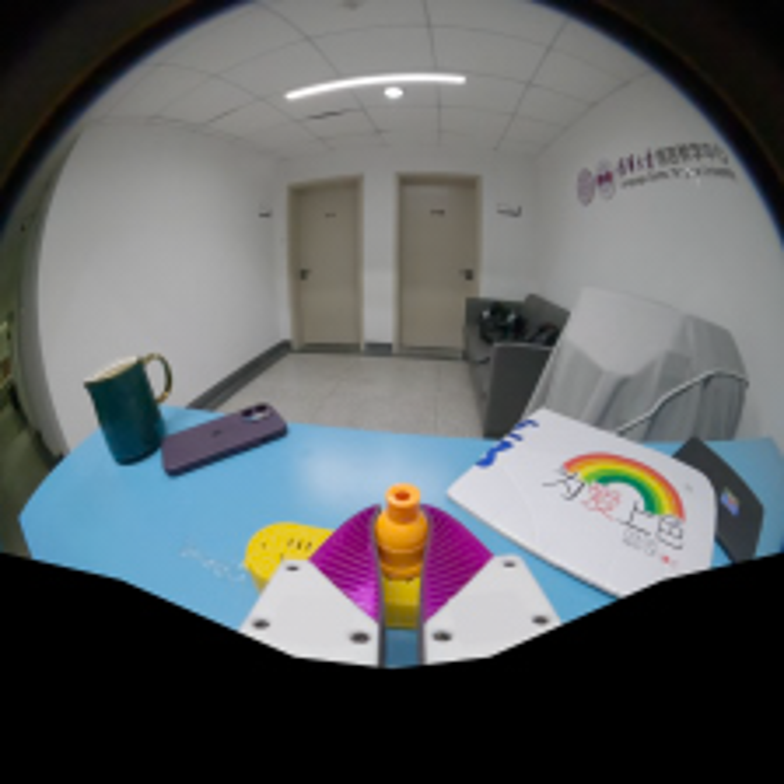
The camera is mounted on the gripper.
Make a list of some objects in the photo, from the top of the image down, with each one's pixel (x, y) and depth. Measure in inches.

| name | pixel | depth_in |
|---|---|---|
| black bag | [498, 320] | 94.8 |
| gray sofa | [505, 376] | 59.9 |
| purple smartphone | [260, 425] | 14.0 |
| white rainbow box | [621, 516] | 8.0 |
| yellow plastic object | [281, 540] | 7.0 |
| yellow plastic object | [400, 600] | 5.6 |

